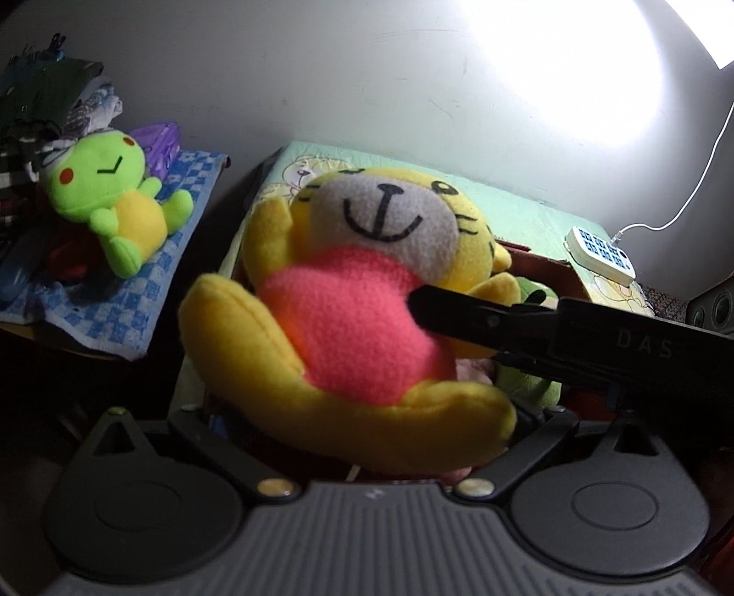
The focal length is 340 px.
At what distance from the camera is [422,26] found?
1.393 ft

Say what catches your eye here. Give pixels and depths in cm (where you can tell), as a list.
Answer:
- power strip [601, 252]: 56.1 cm
- frog [115, 202]: 26.9 cm
- tiger [349, 321]
- blue checked cloth [152, 280]: 32.1 cm

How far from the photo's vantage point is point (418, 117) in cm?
56.0

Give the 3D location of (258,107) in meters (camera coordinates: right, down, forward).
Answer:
(-0.222, -0.366, 0.526)

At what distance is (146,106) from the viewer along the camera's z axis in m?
0.479

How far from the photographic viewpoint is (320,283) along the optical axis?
0.386ft

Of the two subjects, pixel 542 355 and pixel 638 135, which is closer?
pixel 542 355

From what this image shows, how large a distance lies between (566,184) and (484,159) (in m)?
0.217

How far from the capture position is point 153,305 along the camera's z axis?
12.23 inches

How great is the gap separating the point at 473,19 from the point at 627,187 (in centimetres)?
55.2

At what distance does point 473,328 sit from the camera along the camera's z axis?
113 millimetres

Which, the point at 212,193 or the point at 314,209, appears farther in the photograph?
the point at 212,193

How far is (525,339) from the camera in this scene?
0.333 feet

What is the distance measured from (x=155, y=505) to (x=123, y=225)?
1.123 ft

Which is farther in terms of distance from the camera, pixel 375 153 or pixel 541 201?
pixel 541 201

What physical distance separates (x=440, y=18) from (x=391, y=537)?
639 mm

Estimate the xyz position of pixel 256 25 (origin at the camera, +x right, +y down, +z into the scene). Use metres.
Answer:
(-0.206, -0.473, 0.404)

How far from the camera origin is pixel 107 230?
0.254 metres
